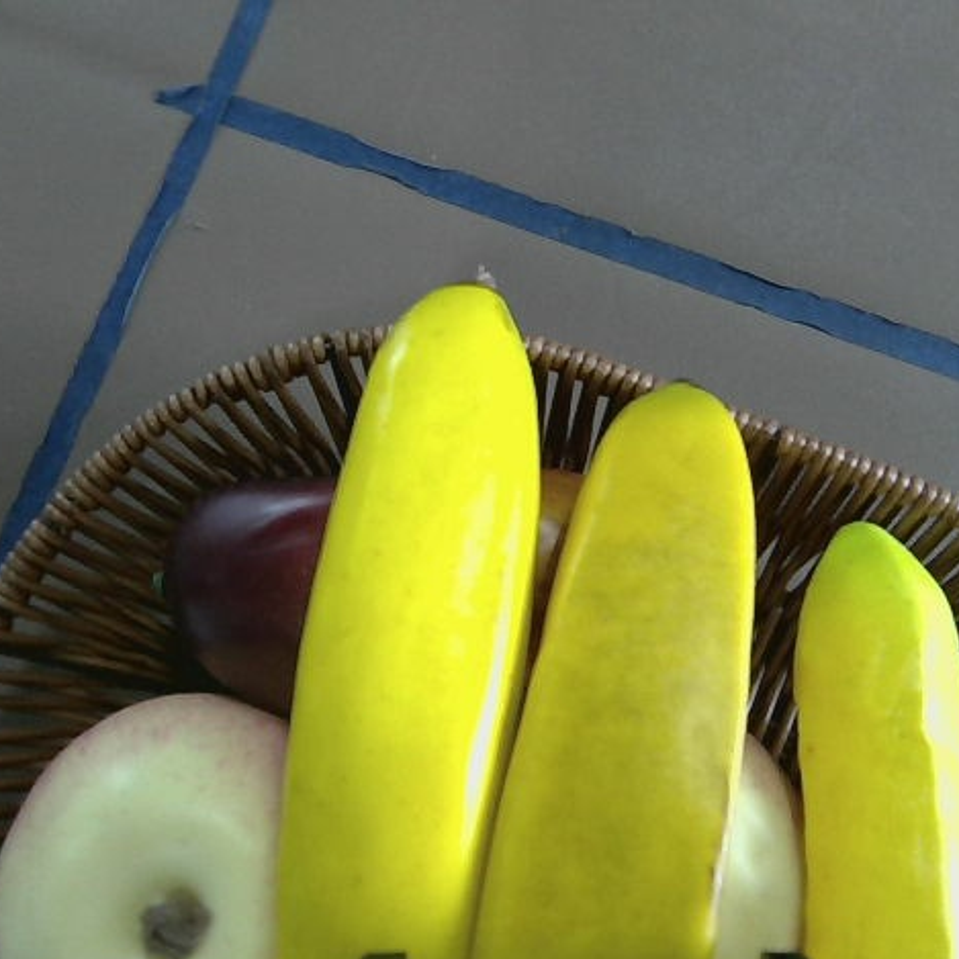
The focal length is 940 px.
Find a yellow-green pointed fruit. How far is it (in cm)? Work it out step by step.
Location: (626, 757)
Endpoints: (532, 675), (745, 706)
Span in the image = sqrt((745 - 532)^2 + (706 - 675)^2) = 215 px
True span ≈ 3.6 cm
Distance from the camera = focal length * true span / span in the image = 940 * 3.6 / 215 = 15.7 cm
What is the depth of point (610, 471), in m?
0.183
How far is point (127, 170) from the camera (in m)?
0.286
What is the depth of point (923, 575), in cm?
19.9
